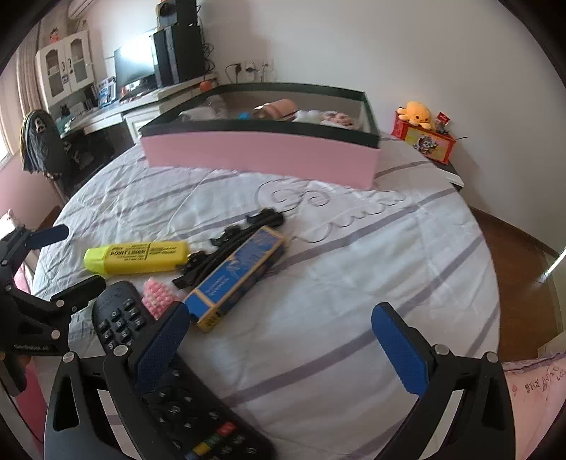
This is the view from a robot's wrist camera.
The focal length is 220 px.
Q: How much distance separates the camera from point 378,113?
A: 100.1 centimeters.
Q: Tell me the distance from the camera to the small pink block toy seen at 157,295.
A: 11.9 centimeters from the camera.
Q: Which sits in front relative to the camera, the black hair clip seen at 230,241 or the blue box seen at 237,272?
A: It looks like the blue box is nearer.
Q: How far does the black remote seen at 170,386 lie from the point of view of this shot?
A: I'd say 8.2 centimeters.
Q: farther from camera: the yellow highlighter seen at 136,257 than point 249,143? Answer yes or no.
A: no
